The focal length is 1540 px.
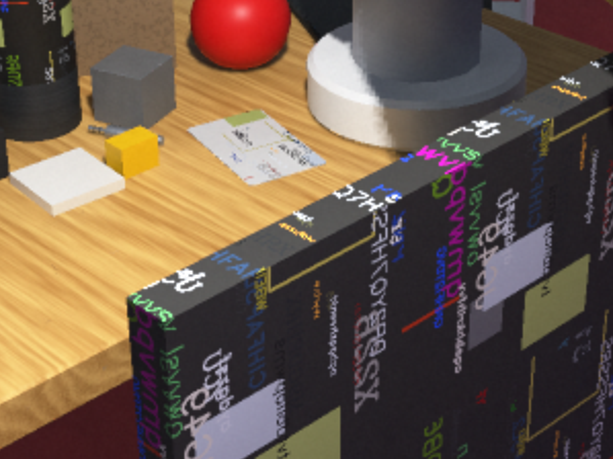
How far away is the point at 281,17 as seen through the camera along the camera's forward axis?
40.82 inches

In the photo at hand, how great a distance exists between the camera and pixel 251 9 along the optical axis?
1022 mm

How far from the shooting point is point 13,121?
3.183 ft

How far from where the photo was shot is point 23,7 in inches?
36.54

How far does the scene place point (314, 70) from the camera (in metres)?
0.983

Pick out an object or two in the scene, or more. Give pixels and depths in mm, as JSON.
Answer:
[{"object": "card", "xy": [255, 146], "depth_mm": 966}, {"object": "block", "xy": [134, 87], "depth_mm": 970}, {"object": "tile", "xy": [66, 181], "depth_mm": 918}]

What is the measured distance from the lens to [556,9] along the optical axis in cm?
287.2

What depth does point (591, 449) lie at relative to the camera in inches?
29.38
